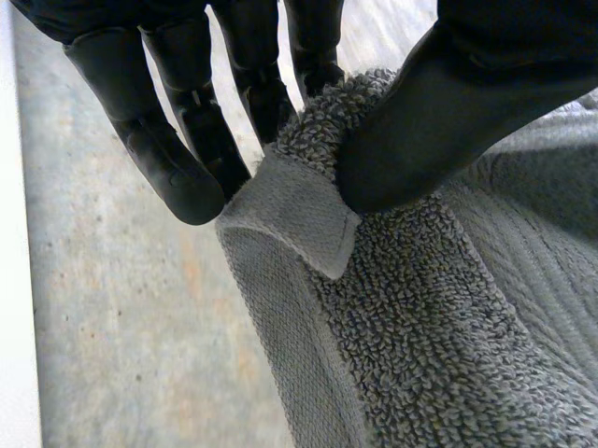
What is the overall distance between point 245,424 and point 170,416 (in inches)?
3.83

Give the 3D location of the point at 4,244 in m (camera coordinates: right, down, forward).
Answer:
(-0.403, 0.023, 0.495)

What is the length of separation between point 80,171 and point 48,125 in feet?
0.332

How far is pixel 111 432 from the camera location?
46.3 centimetres

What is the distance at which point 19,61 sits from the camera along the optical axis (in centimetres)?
61.0

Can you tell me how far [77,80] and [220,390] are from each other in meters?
0.551

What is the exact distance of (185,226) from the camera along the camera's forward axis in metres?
0.546

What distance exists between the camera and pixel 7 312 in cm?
47.0

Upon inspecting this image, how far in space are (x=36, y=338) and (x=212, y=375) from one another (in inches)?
9.44

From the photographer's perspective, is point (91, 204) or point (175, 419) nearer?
point (175, 419)

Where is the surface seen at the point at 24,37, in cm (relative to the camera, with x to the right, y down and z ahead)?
(-47.1, -32.5, 62.4)

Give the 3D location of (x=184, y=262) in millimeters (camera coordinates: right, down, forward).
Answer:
(-167, 52, 532)

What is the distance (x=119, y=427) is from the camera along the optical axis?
465 millimetres

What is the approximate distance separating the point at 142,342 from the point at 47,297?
15.1 cm

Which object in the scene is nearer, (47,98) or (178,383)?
(178,383)

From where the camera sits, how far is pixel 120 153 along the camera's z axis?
57.6cm

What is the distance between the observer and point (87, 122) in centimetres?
58.8

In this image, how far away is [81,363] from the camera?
1.593 feet

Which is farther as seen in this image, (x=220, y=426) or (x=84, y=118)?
(x=84, y=118)

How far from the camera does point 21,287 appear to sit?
49.1cm

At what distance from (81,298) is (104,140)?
0.817 ft
